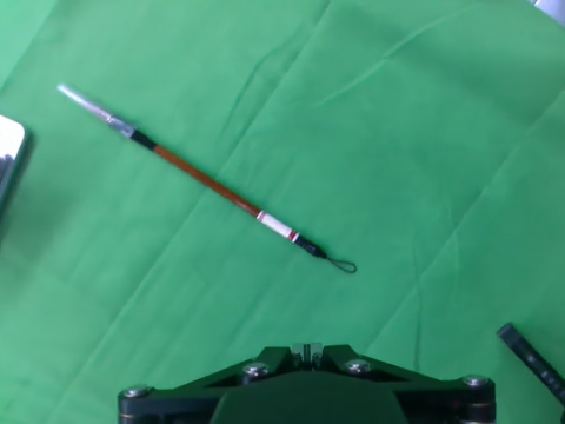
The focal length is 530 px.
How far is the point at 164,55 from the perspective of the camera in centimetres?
42.7

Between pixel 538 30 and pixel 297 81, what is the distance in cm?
18.8

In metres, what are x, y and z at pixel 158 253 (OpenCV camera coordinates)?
(-0.101, 0.034, 0.441)

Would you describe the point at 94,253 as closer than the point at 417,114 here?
No

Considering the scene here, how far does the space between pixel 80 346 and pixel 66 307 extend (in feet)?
0.11

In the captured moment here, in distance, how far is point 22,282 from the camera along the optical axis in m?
0.45

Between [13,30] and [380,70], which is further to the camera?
[13,30]

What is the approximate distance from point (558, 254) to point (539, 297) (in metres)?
0.04

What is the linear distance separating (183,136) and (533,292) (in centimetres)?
30.5

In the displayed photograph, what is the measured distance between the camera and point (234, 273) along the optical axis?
43.6 cm

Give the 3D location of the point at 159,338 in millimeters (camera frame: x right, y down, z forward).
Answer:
(-101, 104, 446)

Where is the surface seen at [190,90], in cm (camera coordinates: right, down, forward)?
(-7.3, -9.7, 42.8)

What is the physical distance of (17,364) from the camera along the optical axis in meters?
0.46

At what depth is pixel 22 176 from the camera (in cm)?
44.7

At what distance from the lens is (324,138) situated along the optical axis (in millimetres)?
419

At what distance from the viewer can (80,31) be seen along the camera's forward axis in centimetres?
43.2

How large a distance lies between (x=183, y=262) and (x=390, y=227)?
170 millimetres

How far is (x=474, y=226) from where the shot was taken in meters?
0.41

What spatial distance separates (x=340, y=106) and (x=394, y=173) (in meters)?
0.07

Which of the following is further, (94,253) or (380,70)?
(94,253)

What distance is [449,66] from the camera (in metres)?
0.40
